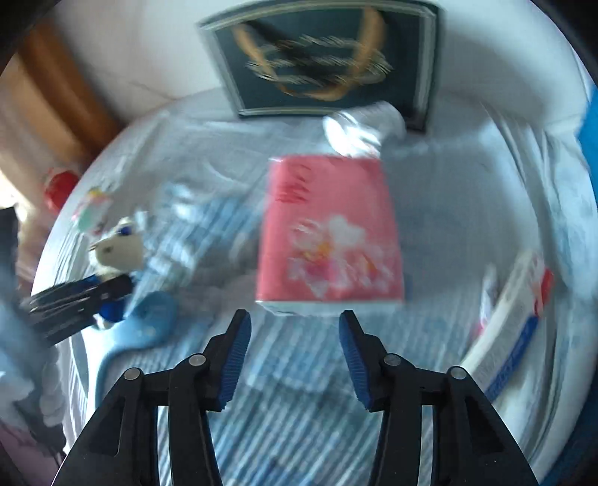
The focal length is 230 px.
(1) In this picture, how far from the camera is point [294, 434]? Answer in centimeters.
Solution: Point [294, 434] sits about 12.6 cm away.
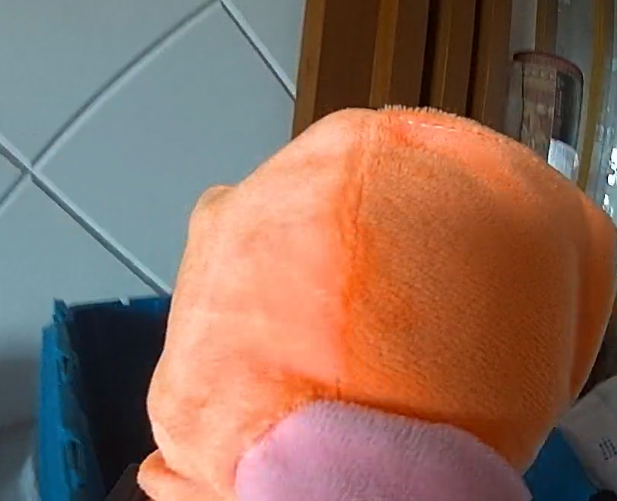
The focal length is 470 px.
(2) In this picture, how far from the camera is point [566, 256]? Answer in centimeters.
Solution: Point [566, 256] sits about 7.9 cm away.
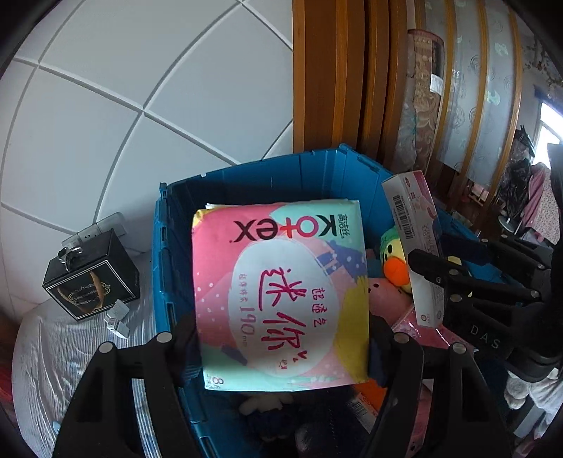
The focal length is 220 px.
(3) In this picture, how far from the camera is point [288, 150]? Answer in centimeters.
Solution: Point [288, 150] sits about 58.2 cm away.
